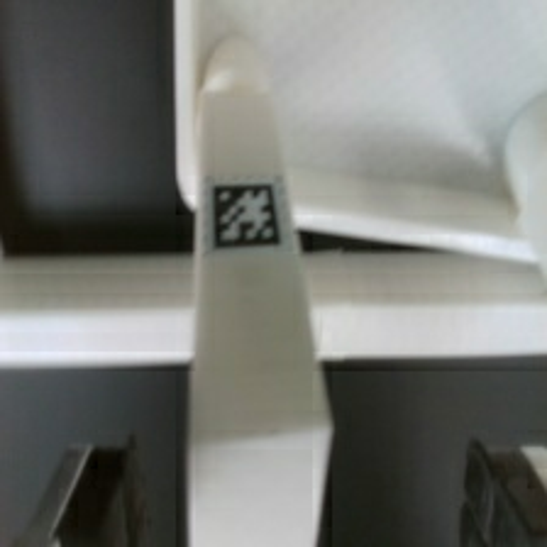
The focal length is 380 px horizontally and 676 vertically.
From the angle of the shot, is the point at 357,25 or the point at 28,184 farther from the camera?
the point at 28,184

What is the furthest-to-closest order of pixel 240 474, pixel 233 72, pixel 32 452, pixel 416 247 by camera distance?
pixel 32 452 → pixel 416 247 → pixel 233 72 → pixel 240 474

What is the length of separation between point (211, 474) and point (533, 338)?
0.696 feet

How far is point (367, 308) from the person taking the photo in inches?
8.36

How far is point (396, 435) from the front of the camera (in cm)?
29.0

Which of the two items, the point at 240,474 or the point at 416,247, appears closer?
the point at 240,474

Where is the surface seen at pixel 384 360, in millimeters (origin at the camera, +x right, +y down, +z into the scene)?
(74, 35, 265)

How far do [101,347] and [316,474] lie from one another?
16.3cm

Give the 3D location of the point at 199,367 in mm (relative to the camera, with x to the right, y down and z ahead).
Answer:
(-19, 13, 93)

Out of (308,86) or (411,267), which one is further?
(411,267)

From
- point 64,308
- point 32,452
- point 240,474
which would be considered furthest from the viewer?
point 32,452

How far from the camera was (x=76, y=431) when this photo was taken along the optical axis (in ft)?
0.907

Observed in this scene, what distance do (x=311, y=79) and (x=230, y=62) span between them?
4.2 centimetres

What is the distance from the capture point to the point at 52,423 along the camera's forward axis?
10.75 inches

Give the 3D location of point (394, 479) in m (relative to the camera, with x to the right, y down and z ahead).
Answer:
(0.092, 0.094, 0.306)

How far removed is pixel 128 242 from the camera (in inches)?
9.04

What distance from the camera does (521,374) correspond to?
274 millimetres

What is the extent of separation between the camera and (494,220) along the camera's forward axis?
0.215 metres

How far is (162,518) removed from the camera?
310 mm

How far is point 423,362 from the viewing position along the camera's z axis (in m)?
0.267

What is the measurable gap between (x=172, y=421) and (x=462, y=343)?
193 mm

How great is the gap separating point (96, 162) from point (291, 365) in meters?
0.165

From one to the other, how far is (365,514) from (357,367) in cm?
9.2
